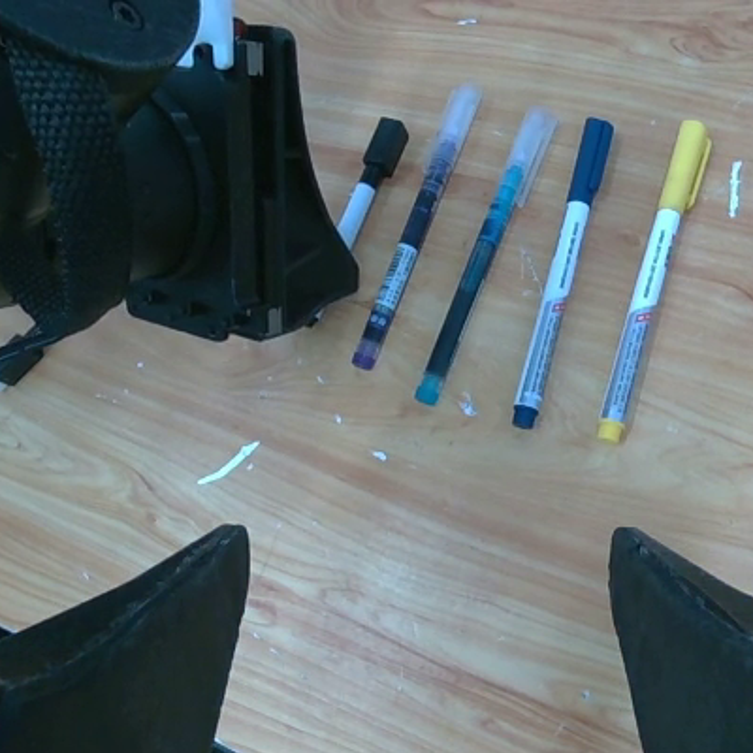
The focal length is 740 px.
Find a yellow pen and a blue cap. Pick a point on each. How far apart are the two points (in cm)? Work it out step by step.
Yellow pen: pixel (691, 151), depth: about 30.3 cm
Blue cap: pixel (599, 132), depth: about 31.3 cm
Offset across the image: about 3.8 cm
Depth offset = 31.3 - 30.3 = 1.0 cm
Distance = sqrt(offset across the image^2 + depth offset^2) = sqrt(3.8^2 + 1.0^2) = 3.9 cm
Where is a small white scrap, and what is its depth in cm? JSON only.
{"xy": [247, 450], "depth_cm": 33.1}
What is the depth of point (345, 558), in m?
0.31
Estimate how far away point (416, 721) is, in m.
0.29
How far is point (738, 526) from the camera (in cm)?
27.6
